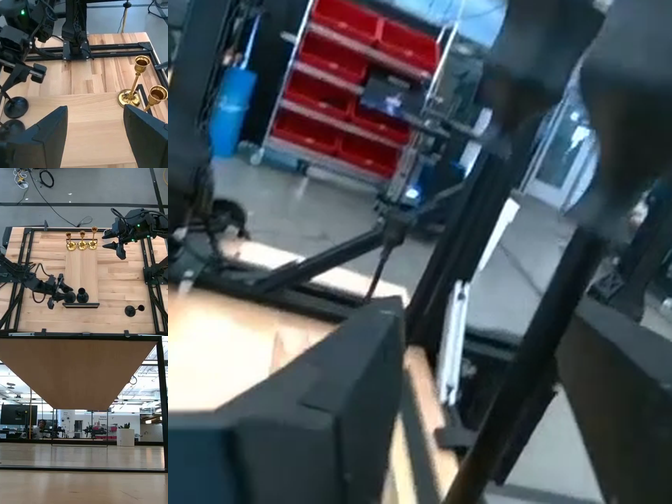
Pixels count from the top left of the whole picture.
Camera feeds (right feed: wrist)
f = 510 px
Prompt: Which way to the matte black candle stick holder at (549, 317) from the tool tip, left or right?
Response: Right.

